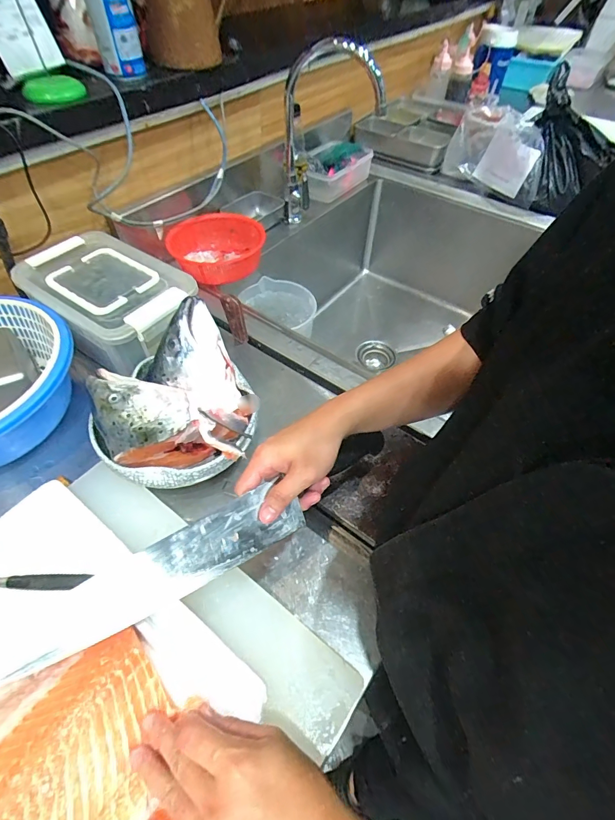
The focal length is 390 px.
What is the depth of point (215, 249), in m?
0.757
